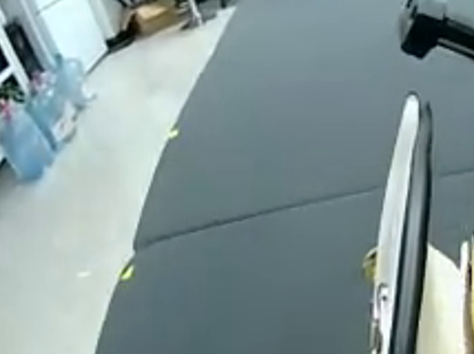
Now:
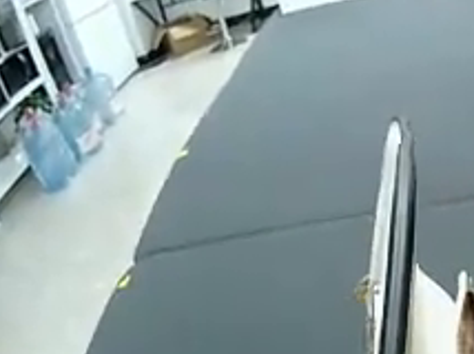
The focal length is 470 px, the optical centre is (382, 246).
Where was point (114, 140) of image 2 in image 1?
[87, 125]
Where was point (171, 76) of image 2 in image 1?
[142, 56]
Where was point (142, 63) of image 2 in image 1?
[112, 45]
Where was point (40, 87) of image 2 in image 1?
[11, 77]
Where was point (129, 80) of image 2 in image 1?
[99, 64]
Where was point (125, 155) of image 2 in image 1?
[100, 140]
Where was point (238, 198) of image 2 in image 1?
[234, 178]
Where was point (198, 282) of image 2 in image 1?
[203, 269]
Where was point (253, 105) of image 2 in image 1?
[239, 81]
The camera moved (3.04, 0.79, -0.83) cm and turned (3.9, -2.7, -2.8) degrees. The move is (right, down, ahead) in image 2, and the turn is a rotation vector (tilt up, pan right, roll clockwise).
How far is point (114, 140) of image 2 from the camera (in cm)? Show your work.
Match in image 1: (87, 125)
Lens distortion: too large to triangulate
Depth ≈ 296.9 cm
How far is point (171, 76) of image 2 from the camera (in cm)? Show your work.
Match in image 1: (142, 56)
Lens distortion: too large to triangulate
Depth ≈ 384.2 cm
